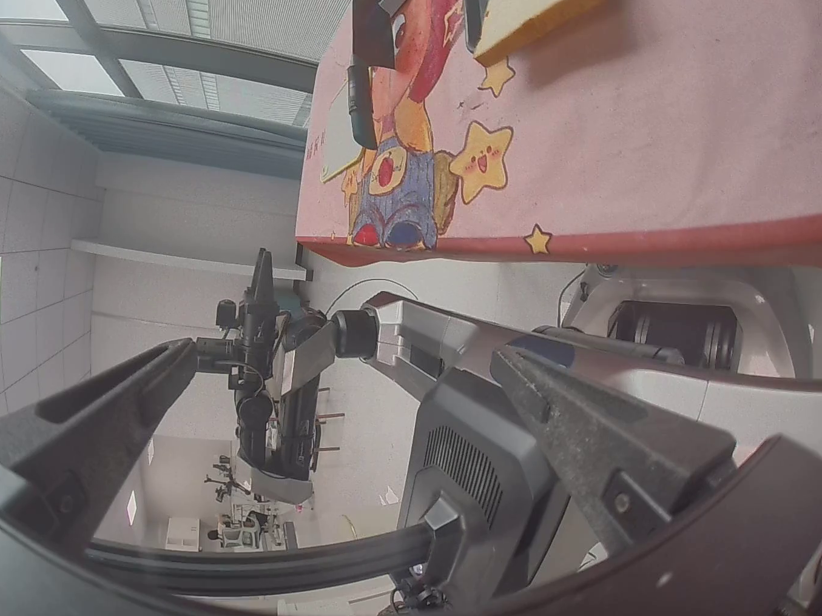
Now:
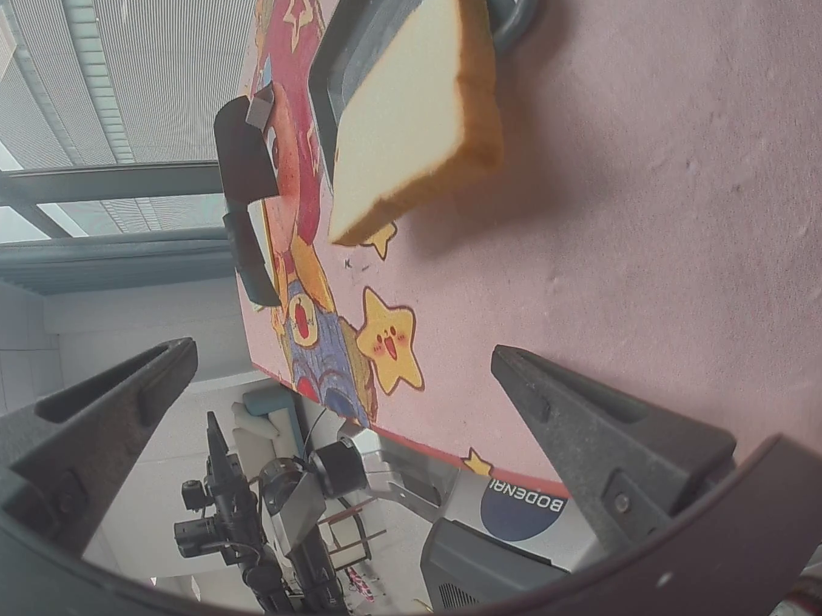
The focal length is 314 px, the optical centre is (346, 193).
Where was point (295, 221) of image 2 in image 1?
[408, 87]
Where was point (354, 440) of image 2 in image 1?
[378, 311]
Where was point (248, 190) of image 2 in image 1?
[372, 56]
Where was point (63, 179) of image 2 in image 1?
[149, 41]
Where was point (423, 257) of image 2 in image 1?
[531, 88]
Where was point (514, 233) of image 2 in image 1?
[599, 64]
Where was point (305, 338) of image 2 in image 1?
[384, 186]
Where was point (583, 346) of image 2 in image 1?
[630, 125]
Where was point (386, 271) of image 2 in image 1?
[495, 105]
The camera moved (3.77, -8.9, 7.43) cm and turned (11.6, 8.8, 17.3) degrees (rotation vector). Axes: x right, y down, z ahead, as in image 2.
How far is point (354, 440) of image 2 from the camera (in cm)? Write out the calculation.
In image 1: (378, 311)
Lens distortion: too large to triangulate
Estimated depth ≈ 40.3 cm
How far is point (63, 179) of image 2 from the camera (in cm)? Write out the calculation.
In image 1: (149, 41)
Lens distortion: too large to triangulate
Estimated depth ≈ 132.5 cm
